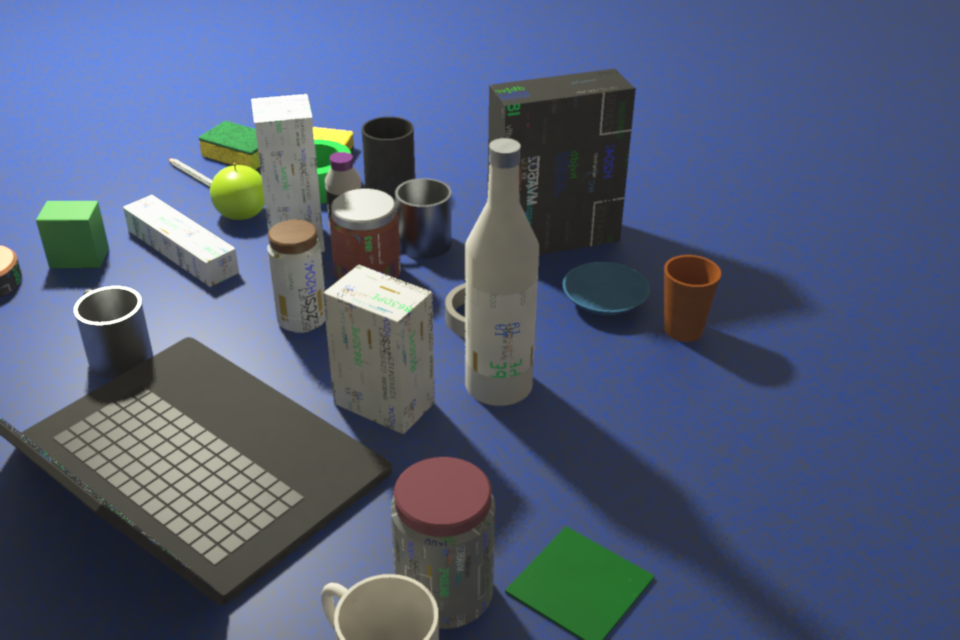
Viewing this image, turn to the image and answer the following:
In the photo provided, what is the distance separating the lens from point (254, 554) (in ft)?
3.292

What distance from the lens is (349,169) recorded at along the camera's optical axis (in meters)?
1.422

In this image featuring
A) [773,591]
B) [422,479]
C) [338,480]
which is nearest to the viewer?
[422,479]

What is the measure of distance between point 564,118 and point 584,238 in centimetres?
18.6

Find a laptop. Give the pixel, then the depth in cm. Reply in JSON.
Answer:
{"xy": [203, 465], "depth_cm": 109.6}

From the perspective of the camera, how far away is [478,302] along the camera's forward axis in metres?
1.118

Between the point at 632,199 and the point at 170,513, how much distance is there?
814mm

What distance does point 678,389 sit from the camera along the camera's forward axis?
121.6 centimetres

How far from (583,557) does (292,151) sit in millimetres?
635

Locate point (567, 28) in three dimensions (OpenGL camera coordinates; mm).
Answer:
(168, 560, -2069)

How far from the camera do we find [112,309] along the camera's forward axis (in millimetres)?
1249

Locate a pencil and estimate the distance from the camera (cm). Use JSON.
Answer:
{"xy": [191, 172], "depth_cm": 158.8}

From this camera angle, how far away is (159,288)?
1.366m

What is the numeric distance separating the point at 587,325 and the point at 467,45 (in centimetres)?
87.3

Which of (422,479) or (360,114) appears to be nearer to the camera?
(422,479)

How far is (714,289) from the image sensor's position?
124.4 cm

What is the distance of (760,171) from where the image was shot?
5.325 ft

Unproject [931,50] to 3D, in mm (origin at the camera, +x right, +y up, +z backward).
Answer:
(838, 500, -1998)

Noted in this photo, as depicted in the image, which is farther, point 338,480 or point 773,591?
point 338,480
